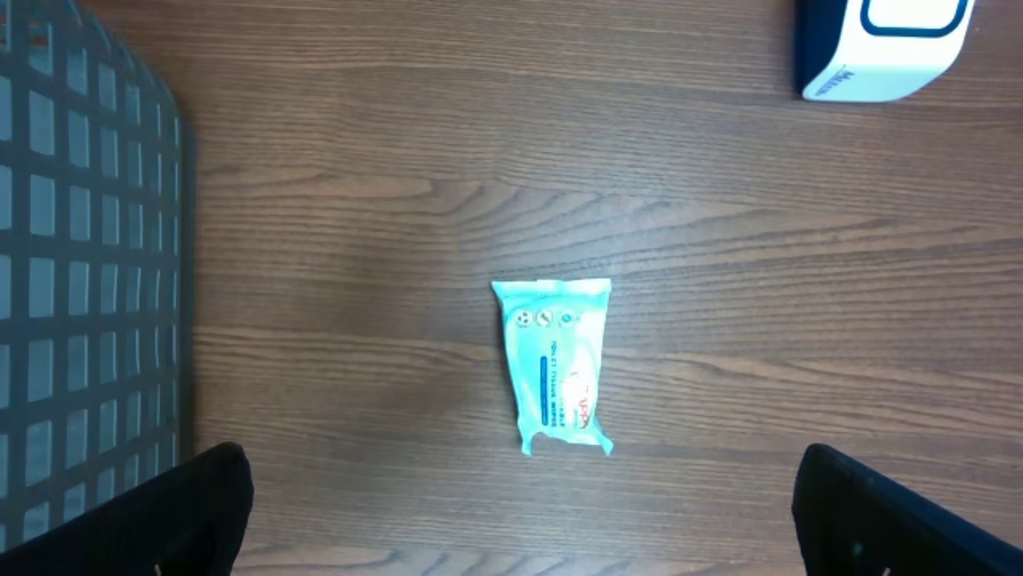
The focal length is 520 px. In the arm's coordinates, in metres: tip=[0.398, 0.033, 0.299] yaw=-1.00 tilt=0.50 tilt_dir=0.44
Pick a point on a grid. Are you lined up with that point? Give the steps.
Grid: pixel (93, 279)
Where the gripper would land: (486, 348)
Offset right in the picture ≈ -0.201 m
Offset up in the picture ≈ 0.044 m
Picture right, in the arm's axes = (cos(yaw), sin(yaw)) = (cos(-1.00), sin(-1.00)) = (0.540, -0.841)
Picture up, in the arm's axes = (-sin(yaw), cos(yaw)) = (0.841, 0.540)
Move = offset right × picture right + offset up × picture up = -0.201 × (0.540, -0.841) + 0.044 × (0.841, 0.540) = (-0.072, 0.193) m
New position = tip + move = (0.398, 0.033) + (-0.072, 0.193) = (0.326, 0.226) m
Length of the move = √((-0.072)² + 0.193²) = 0.206 m
Lined up (within 0.02 m)? 0.206 ≥ 0.02, so no
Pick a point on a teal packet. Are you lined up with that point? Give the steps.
Teal packet: pixel (552, 309)
Where the gripper would land: (486, 348)
Offset right in the picture ≈ 0.047 m
Offset up in the picture ≈ 0.029 m
Picture right, in the arm's axes = (cos(yaw), sin(yaw)) = (cos(-1.00), sin(-1.00)) = (0.540, -0.841)
Picture up, in the arm's axes = (-sin(yaw), cos(yaw)) = (0.841, 0.540)
Move = offset right × picture right + offset up × picture up = 0.047 × (0.540, -0.841) + 0.029 × (0.841, 0.540) = (0.050, -0.024) m
New position = tip + move = (0.398, 0.033) + (0.050, -0.024) = (0.448, 0.009) m
Length of the move = √(0.050² + (-0.024)²) = 0.055 m
Lined up (within 0.02 m)? 0.055 ≥ 0.02, so no
